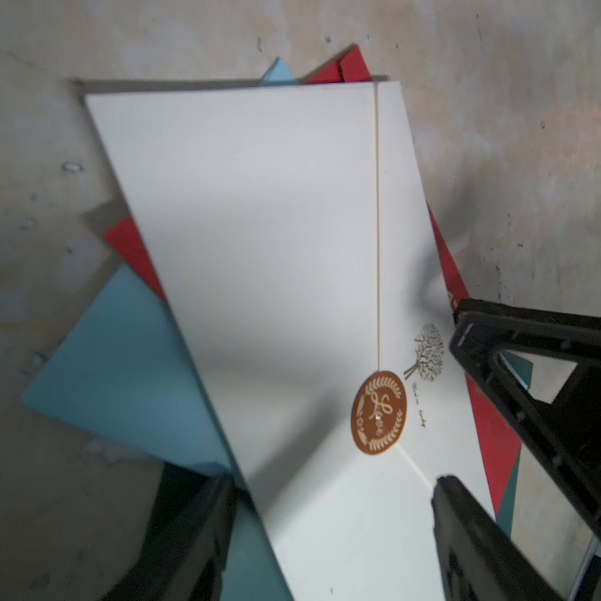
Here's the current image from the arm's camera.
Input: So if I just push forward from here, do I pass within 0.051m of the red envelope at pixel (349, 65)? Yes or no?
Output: no
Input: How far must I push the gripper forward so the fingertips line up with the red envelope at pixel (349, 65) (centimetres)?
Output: About 8.3cm.
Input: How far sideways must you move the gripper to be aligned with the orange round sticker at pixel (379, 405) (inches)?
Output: Best guess: 0.6in to the right.
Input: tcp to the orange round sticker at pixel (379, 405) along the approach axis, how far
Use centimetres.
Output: Around 3.7cm forward.
